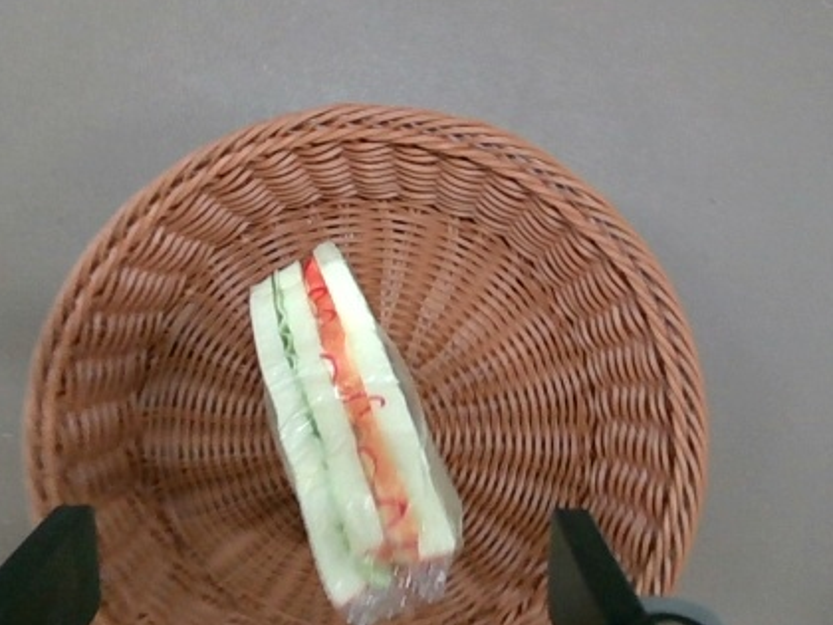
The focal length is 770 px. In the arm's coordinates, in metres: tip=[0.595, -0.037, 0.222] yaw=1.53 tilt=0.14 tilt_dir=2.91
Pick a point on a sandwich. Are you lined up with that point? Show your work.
Sandwich: at (352, 421)
Going straight down, the gripper lands at: (343, 408)
Error right in the picture ≈ 0.003 m
Error up in the picture ≈ -0.004 m
Picture right, in the arm's axes = (cos(yaw), sin(yaw)) = (cos(1.53), sin(1.53)) = (0.041, 0.999)
Picture up, in the arm's axes = (-sin(yaw), cos(yaw)) = (-0.999, 0.041)
Move = error right × picture right + error up × picture up = 0.003 × (0.041, 0.999) + (-0.004) × (-0.999, 0.041) = (0.004, 0.003) m
Target = tip + move = (0.595, -0.037) + (0.004, 0.003) = (0.599, -0.034) m
Distance to move = √(0.004² + 0.003²) = 0.005 m
Lined up (within 0.02 m)? 0.005 < 0.02, so yes
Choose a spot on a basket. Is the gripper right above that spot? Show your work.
Basket: at (582, 344)
Going straight down, the gripper lands at: (343, 408)
Error right in the picture ≈ 0.114 m
Error up in the picture ≈ 0.013 m
Picture right, in the arm's axes = (cos(yaw), sin(yaw)) = (cos(1.53), sin(1.53)) = (0.041, 0.999)
Picture up, in the arm's axes = (-sin(yaw), cos(yaw)) = (-0.999, 0.041)
Move = error right × picture right + error up × picture up = 0.114 × (0.041, 0.999) + 0.013 × (-0.999, 0.041) = (-0.008, 0.114) m
Target = tip + move = (0.595, -0.037) + (-0.008, 0.114) = (0.587, 0.077) m
Distance to move = √((-0.008)² + 0.114²) = 0.114 m
Lined up (within 0.02 m)? 0.114 ≥ 0.02, so no
